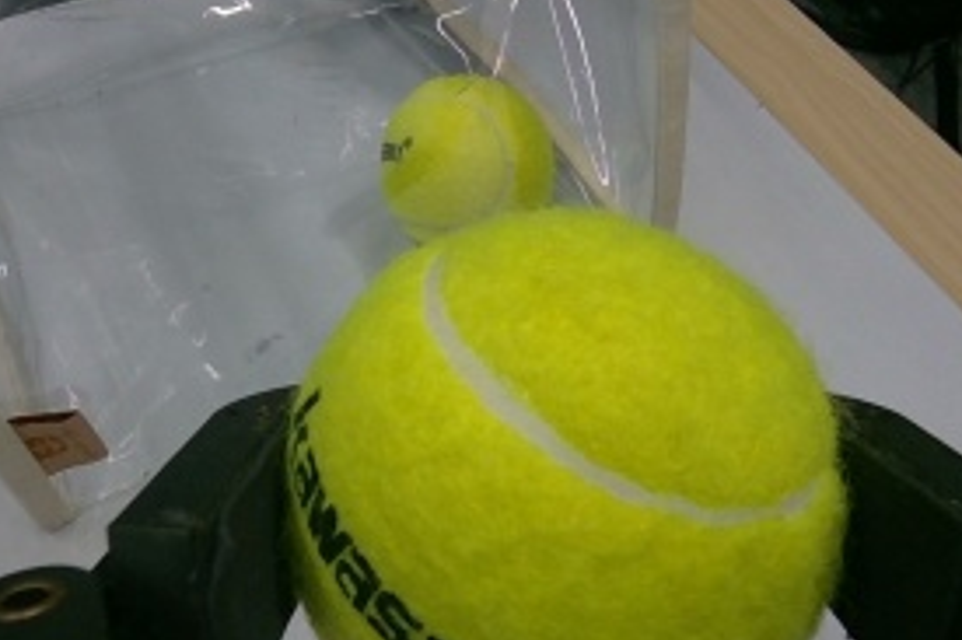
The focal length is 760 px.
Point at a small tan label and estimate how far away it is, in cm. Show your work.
Position in the image: (68, 445)
Edge pixels: (29, 447), (93, 428)
Size in pixels = √((93 - 29)² + (447 - 428)²) = 67 px
Actual size ≈ 1.8 cm
Distance = focal length × actual size / size in pixels = 760 × 1.8 / 67 = 20.4 cm
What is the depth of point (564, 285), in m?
0.077
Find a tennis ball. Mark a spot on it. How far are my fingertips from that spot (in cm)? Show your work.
Where the fingertips would meet: pixel (545, 439), depth ≈ 11.2 cm
Tennis ball: pixel (564, 491), depth ≈ 6.8 cm
Forward = object depth - fingertip depth = 6.8 - 11.2 = -4.4 cm
Right of the fingertips ≈ -0.2 cm
Down from the fingertips ≈ 0.2 cm
Distance = √(forward² + right² + down²) = √((-4.4)² + (-0.2)² + 0.2²) = 4.4 cm
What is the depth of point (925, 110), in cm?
134.7
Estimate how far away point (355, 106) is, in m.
0.353
